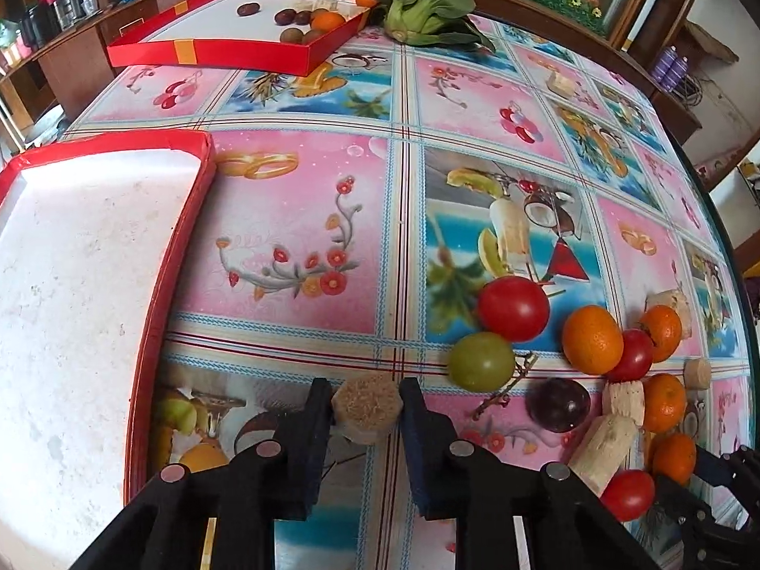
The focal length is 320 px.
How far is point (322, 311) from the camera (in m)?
0.14
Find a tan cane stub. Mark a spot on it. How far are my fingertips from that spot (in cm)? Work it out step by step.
Where the fingertips would meet: pixel (362, 387), depth ≈ 13.1 cm
Tan cane stub: pixel (365, 412), depth ≈ 10.1 cm
Ahead = object depth − fingertip depth = 10.1 − 13.1 = -3.0 cm
Right of the fingertips ≈ 0.1 cm
Down from the fingertips ≈ 0.1 cm
Distance = √(ahead² + right² + down²) = √((-3.0)² + 0.1² + 0.1²) = 3.0 cm
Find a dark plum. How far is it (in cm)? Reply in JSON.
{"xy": [559, 402], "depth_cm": 11.2}
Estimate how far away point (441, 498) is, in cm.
6.4
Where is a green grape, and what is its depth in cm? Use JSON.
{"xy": [481, 362], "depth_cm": 11.7}
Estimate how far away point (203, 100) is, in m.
0.19
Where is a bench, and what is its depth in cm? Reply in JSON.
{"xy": [295, 211], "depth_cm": 15.8}
